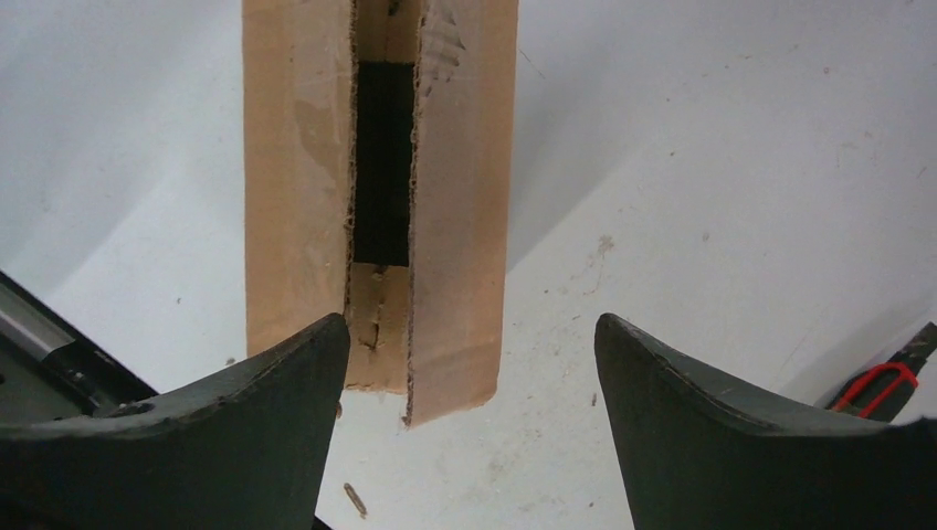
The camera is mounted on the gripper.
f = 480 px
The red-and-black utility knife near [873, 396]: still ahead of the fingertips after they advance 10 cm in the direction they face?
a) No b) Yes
a

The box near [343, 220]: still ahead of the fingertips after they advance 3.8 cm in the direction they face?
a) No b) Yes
a

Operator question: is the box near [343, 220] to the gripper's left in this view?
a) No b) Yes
b

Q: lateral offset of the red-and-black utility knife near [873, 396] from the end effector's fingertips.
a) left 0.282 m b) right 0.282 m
b

